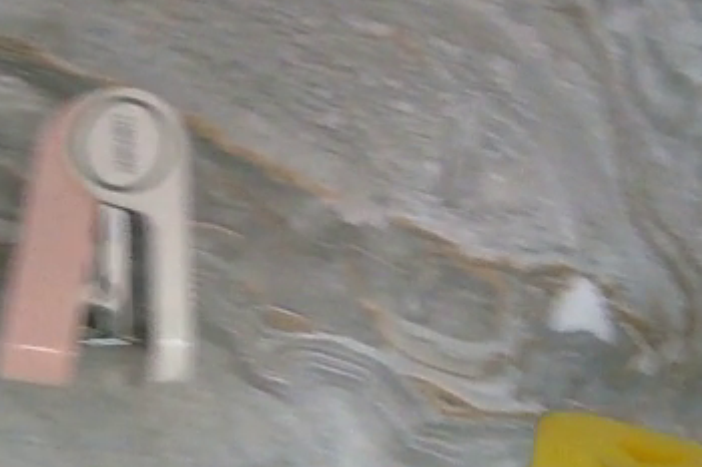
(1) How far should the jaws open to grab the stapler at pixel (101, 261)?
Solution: That'd be about 1.4in.
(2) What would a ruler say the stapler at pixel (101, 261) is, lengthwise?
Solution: Estimated 2.3in.
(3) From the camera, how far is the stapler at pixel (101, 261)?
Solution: Close to 6.8in.
